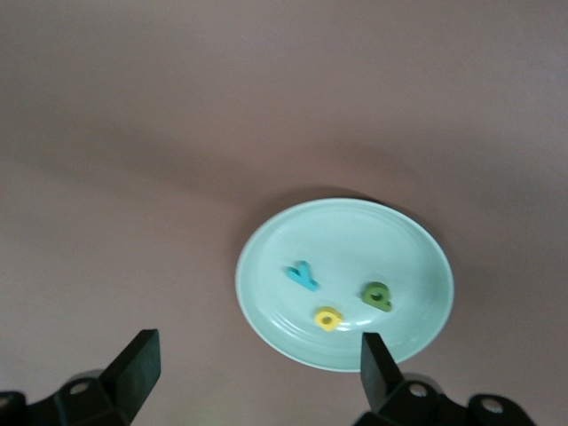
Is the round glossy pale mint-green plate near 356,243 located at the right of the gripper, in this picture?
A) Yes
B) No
A)
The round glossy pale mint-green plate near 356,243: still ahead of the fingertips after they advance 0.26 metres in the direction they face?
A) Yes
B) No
B)
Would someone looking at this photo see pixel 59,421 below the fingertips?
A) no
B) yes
B)
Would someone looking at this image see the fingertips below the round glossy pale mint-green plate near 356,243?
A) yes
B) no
A)
